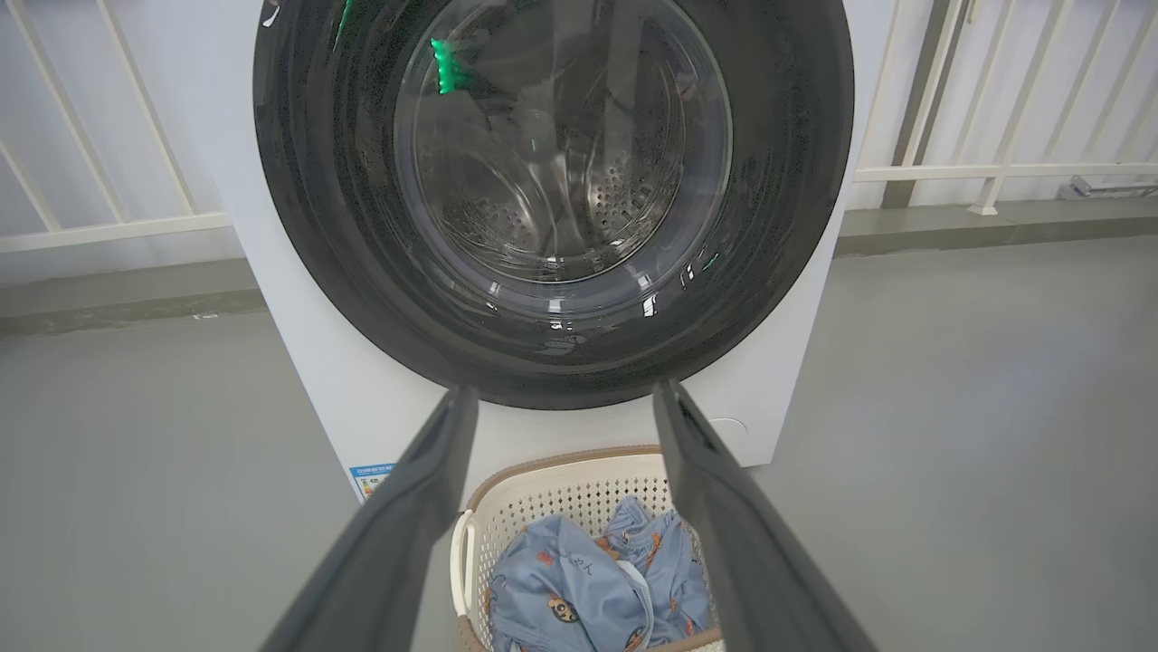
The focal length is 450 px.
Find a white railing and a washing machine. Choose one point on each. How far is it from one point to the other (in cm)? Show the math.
White railing: at (1067, 150), depth ≈ 140.3 cm
Washing machine: at (532, 179), depth ≈ 43.4 cm
Offset across the image ≈ 174.8 cm
Depth offset = 140.3 − 43.4 = 96.9 cm
Total distance = √(offset across the image² + depth offset²) = √(174.8² + 96.9²) = 199.9 cm
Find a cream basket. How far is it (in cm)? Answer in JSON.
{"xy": [573, 485], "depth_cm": 54.8}
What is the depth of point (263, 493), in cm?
65.9
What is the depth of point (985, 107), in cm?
131.7
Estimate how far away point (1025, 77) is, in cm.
126.5
